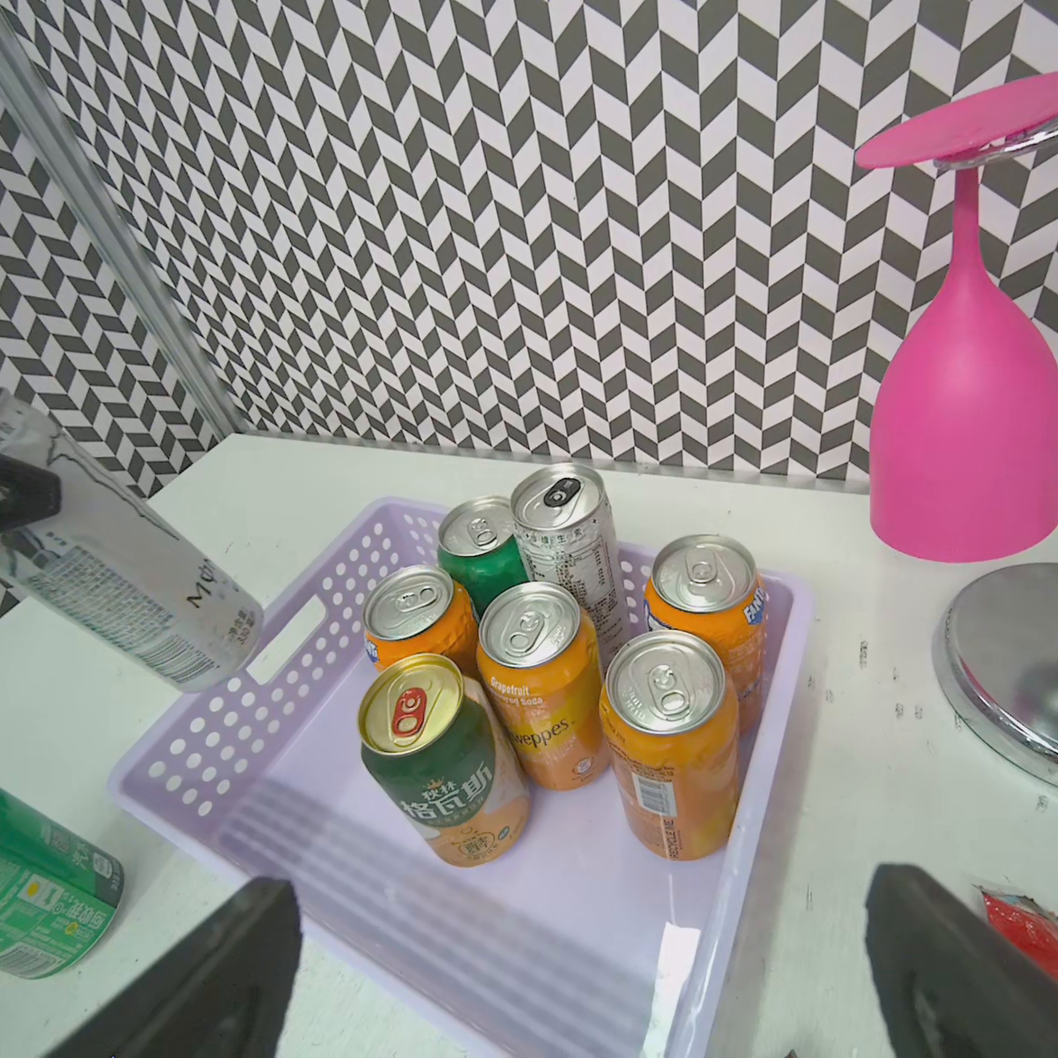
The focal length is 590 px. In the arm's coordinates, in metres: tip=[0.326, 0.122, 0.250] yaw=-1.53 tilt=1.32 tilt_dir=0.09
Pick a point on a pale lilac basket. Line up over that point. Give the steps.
Pale lilac basket: pixel (203, 733)
Going straight down, the gripper lands: below the image
Offset right in the image ≈ -0.265 m
Offset up in the image ≈ 0.176 m
Image right, in the arm's axes = (cos(yaw), sin(yaw)) = (cos(-1.53), sin(-1.53)) = (0.041, -0.999)
Image up, in the arm's axes = (-sin(yaw), cos(yaw)) = (0.999, 0.041)
Move = offset right · image right + offset up · image up = -0.265 · (0.041, -0.999) + 0.176 · (0.999, 0.041) = (0.165, 0.272) m
Goal = tip + move = (0.326, 0.122) + (0.165, 0.272) = (0.491, 0.394) m
Distance to move = √(0.165² + 0.272²) = 0.318 m
Lined up before moving (within 0.02 m)? 0.318 ≥ 0.02, so no
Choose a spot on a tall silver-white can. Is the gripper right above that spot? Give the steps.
Tall silver-white can: pixel (112, 548)
Going straight down, the gripper lands: below the image
Offset right in the image ≈ -0.194 m
Offset up in the image ≈ 0.146 m
Image right, in the arm's axes = (cos(yaw), sin(yaw)) = (cos(-1.53), sin(-1.53)) = (0.041, -0.999)
Image up, in the arm's axes = (-sin(yaw), cos(yaw)) = (0.999, 0.041)
Move = offset right · image right + offset up · image up = -0.194 · (0.041, -0.999) + 0.146 · (0.999, 0.041) = (0.138, 0.200) m
Goal = tip + move = (0.326, 0.122) + (0.138, 0.200) = (0.464, 0.322) m
Distance to move = √(0.138² + 0.200²) = 0.243 m
Lined up (within 0.02 m)? 0.243 ≥ 0.02, so no
